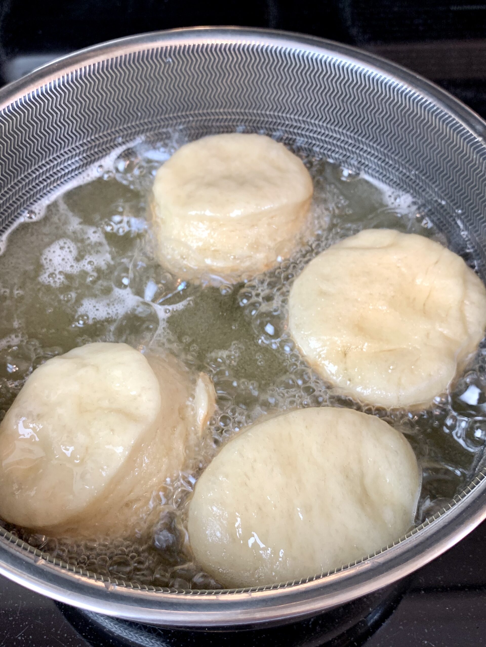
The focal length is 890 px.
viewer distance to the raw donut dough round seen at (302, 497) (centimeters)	30
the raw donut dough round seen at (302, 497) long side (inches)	3
